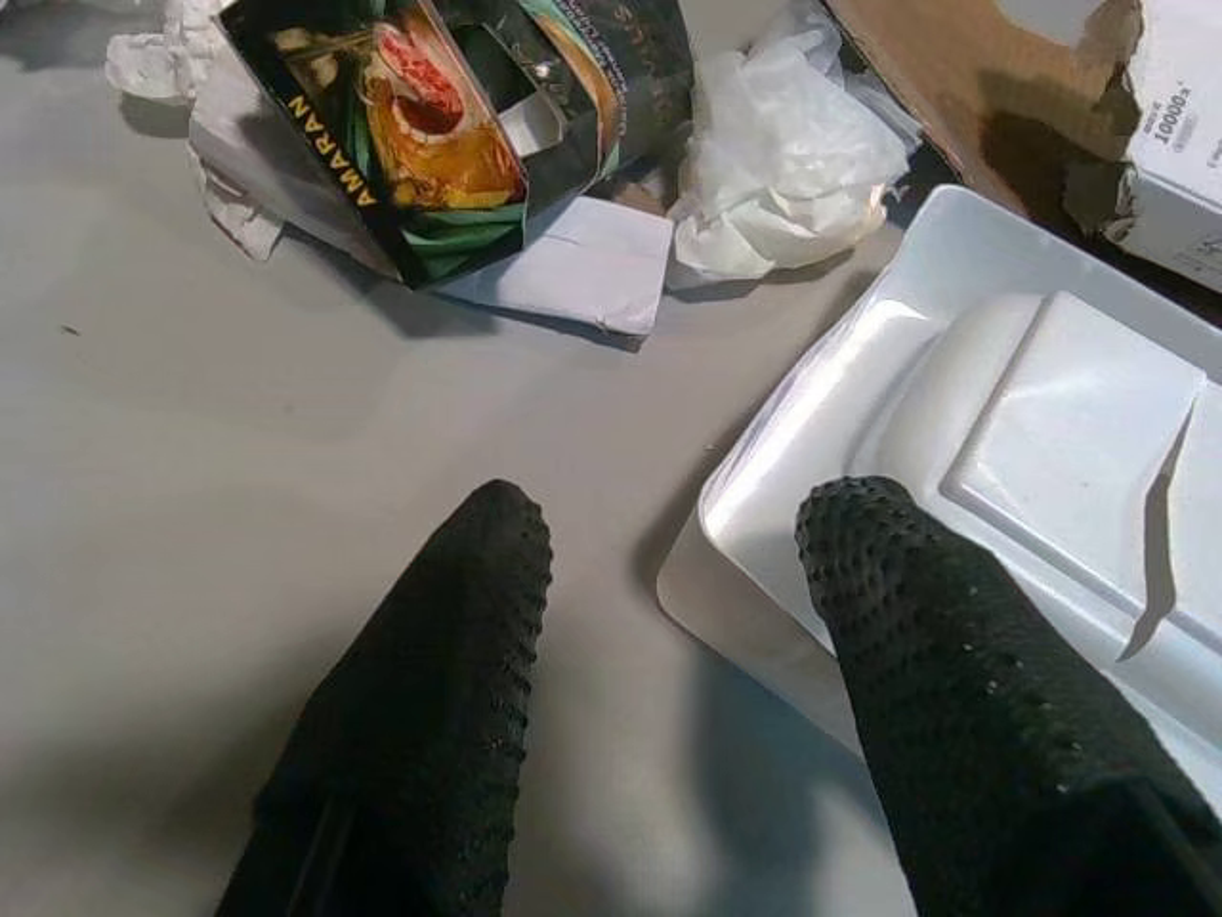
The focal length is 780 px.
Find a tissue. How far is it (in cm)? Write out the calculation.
Pixel: (791, 167)
Edge pixels: (699, 69), (824, 259)
Span in pixels = √((824 − 699)² + (259 − 69)²) = 227 px
Physical span ≈ 5.2 cm
Depth = focal length × physical span / span in pixels = 780 × 5.2 / 227 = 17.9 cm
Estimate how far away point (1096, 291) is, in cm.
14.5
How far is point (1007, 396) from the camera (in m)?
0.123
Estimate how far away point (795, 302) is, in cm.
18.6
